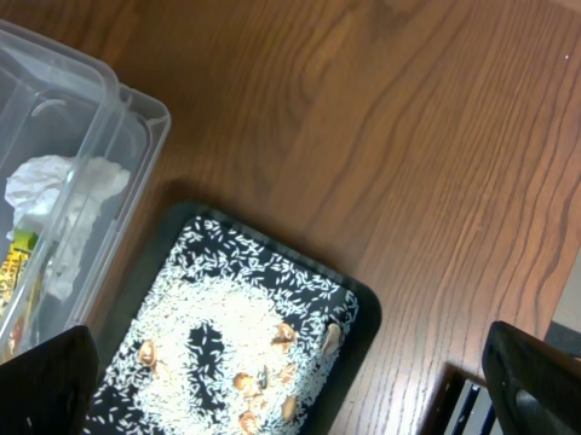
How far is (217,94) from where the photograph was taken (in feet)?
1.152

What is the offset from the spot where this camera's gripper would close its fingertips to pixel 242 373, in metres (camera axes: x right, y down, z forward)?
(-0.038, 0.096, 0.231)

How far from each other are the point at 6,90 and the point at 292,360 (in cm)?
33.3

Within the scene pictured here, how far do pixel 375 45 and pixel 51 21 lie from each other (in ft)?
0.986

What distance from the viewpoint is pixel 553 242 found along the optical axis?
1.141ft

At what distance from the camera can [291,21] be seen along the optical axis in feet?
1.179

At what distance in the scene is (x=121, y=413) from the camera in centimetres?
32.1

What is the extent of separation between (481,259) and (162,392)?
294mm

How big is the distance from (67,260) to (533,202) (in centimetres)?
39.6

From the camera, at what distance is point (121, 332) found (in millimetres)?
327

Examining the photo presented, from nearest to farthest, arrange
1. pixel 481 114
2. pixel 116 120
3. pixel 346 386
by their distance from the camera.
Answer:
1. pixel 116 120
2. pixel 346 386
3. pixel 481 114

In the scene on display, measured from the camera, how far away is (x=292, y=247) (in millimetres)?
341

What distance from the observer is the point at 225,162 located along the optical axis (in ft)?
1.135

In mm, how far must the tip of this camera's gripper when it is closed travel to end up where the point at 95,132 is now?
230

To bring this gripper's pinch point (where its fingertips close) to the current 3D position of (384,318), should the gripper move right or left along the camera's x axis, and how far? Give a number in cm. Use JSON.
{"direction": "right", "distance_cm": 8.2}

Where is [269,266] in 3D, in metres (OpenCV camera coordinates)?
(-0.018, 0.042, 0.335)

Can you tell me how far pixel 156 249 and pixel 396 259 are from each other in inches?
8.15

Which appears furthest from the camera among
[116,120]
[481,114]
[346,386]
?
[481,114]

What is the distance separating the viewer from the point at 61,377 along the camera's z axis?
0.083m

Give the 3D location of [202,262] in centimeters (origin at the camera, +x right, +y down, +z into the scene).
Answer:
(-7.5, 3.9, 33.3)

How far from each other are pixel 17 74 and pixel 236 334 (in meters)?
0.283

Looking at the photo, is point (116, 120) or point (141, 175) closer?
point (116, 120)

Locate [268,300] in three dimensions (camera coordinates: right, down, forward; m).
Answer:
(-0.019, 0.070, 0.332)

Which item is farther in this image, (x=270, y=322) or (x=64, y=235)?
(x=270, y=322)

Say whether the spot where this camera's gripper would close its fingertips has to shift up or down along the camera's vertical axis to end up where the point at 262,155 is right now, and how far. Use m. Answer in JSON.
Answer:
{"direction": "up", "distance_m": 0.090}

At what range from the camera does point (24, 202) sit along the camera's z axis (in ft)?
0.978

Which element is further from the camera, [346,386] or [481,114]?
[481,114]
